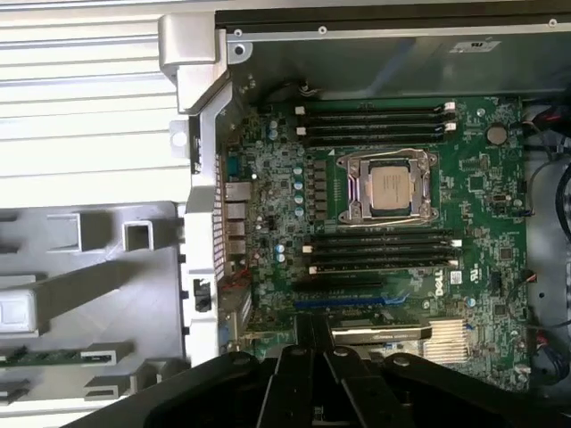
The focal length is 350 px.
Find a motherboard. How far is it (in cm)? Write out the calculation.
Location: (377, 213)
Edge pixels: (375, 99), (376, 352)
Apparent size = √((376 − 375)² + (352 − 99)²) = 253 px
Real size ≈ 25.8 cm
Depth = focal length × real size ÷ apparent size = 350 × 25.8 ÷ 253 = 35.7 cm
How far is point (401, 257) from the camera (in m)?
0.354
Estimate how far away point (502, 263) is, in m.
0.356
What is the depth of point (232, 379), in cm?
9.2
